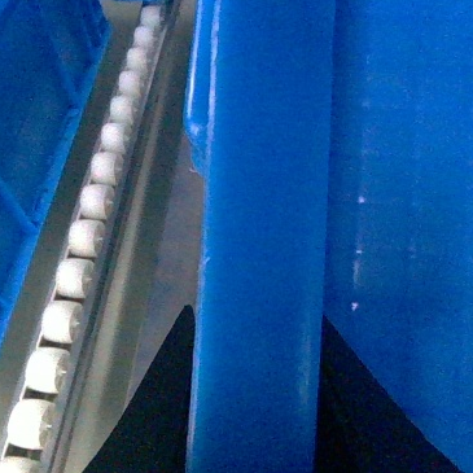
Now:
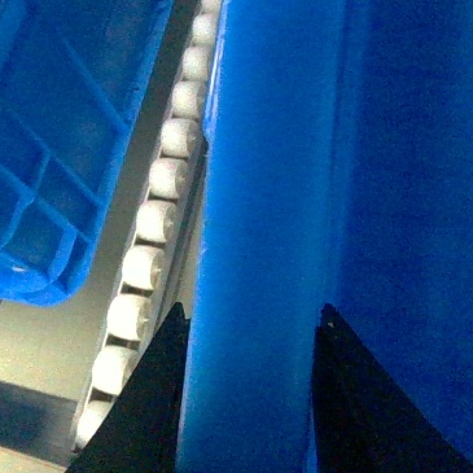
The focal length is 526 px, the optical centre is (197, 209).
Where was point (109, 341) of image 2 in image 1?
[8, 452]
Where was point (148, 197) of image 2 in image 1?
[54, 298]
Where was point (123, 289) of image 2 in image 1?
[26, 394]
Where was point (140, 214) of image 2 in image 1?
[46, 315]
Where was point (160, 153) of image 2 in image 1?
[66, 253]
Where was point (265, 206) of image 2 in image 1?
moved
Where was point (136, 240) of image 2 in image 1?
[41, 342]
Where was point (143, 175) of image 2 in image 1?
[48, 275]
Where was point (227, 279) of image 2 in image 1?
moved
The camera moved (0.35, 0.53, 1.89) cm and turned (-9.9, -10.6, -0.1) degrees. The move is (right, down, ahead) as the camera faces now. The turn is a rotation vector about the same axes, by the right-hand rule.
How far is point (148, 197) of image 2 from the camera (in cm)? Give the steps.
Same point in image 1: (54, 298)
Lens distortion: small
Without the rotation = (54, 298) rotated by (9.9, 10.6, 0.1) degrees = (156, 205)
Parallax in x = 156 − 148 = 8 px, too small to triangulate
Estimated depth ≈ 38.0 cm
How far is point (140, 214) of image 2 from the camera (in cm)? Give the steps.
Same point in image 1: (46, 315)
Lens distortion: small
Without the rotation = (46, 315) rotated by (9.9, 10.6, 0.1) degrees = (149, 220)
Parallax in x = 149 − 140 = 9 px, too small to triangulate
Estimated depth ≈ 36.5 cm
